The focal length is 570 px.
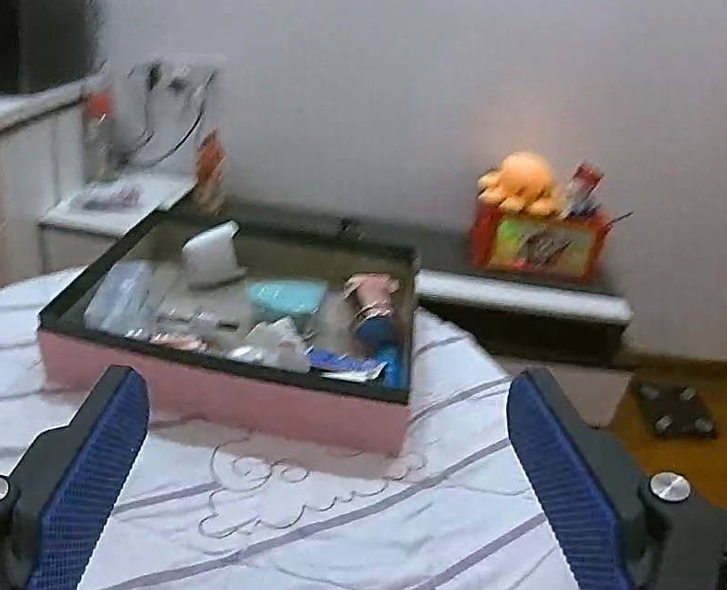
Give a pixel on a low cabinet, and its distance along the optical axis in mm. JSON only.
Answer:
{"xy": [519, 297], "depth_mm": 1279}

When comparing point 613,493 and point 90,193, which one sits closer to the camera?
point 613,493

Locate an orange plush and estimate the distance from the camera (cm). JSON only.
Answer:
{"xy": [524, 178], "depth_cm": 129.3}

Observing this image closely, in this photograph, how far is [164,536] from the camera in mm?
300

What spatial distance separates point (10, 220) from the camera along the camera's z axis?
1.135 metres

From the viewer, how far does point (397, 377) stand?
1.443 ft

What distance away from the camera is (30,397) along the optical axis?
0.373 m

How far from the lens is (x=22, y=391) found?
14.76 inches

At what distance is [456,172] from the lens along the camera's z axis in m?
1.506

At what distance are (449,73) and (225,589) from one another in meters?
1.360

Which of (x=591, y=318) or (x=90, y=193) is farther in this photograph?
(x=90, y=193)

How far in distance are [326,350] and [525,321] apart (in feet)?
3.124

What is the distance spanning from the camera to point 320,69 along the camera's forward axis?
140.1cm

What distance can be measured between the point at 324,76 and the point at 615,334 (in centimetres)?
98.8

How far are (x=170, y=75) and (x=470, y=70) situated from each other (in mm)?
819

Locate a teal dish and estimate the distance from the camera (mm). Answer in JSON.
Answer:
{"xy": [283, 294], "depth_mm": 495}

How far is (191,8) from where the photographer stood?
133.7 cm

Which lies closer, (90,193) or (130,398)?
(130,398)

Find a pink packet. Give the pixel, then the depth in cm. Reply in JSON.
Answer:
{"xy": [371, 289], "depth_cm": 49.9}

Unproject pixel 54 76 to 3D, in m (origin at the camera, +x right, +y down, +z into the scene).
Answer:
(-0.801, -0.553, 1.237)

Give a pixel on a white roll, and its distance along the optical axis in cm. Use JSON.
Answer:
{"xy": [210, 254], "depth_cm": 52.9}

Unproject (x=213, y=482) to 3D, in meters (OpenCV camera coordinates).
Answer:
(-0.095, 0.123, 0.344)
